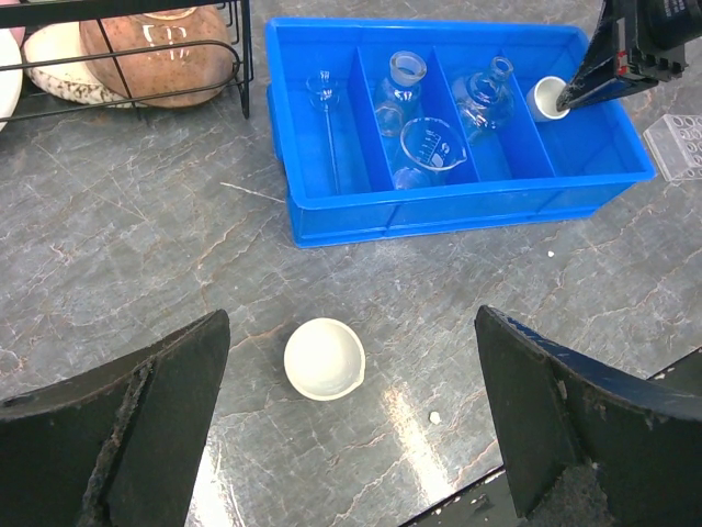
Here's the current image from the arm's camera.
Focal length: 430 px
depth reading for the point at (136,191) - 15.3 inches
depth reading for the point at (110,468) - 3.1 inches
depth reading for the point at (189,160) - 16.2 inches
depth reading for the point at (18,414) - 2.5 inches
